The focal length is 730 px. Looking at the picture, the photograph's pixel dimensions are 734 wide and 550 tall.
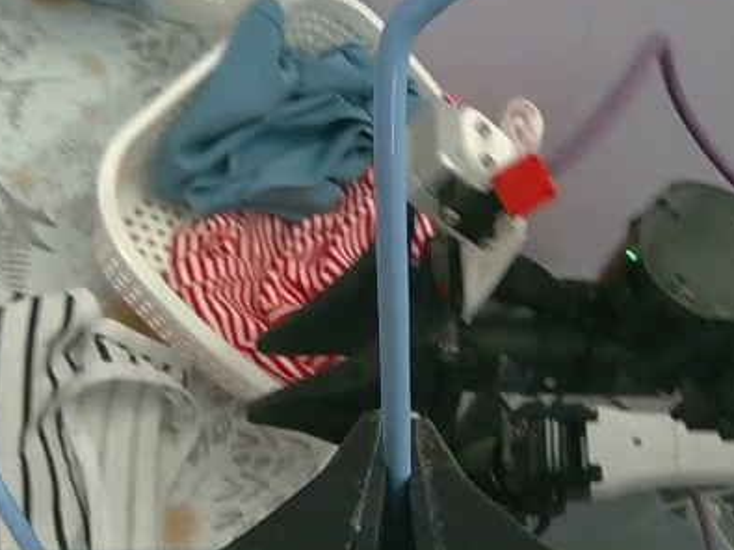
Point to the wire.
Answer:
[393,223]

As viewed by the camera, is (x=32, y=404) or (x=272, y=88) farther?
(x=272, y=88)

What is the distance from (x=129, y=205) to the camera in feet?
1.766

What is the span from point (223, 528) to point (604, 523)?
1.516 ft

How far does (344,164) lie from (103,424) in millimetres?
288

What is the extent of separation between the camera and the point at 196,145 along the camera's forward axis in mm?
532

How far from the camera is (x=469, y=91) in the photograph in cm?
76.0

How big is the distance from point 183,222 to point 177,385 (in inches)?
5.80

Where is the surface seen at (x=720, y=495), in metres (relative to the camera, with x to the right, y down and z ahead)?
(0.481, 0.298, 0.943)

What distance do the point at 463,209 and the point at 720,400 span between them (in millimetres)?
155

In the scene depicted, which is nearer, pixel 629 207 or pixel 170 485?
pixel 170 485

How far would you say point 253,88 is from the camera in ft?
1.768

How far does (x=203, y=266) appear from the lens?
523mm

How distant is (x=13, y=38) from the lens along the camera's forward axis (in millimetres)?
535

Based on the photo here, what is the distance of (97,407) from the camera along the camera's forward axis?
1.467 ft

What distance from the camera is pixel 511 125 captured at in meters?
0.650

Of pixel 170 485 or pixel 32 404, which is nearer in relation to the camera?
pixel 32 404

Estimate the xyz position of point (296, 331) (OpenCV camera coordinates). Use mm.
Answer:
(-36, 30, 377)
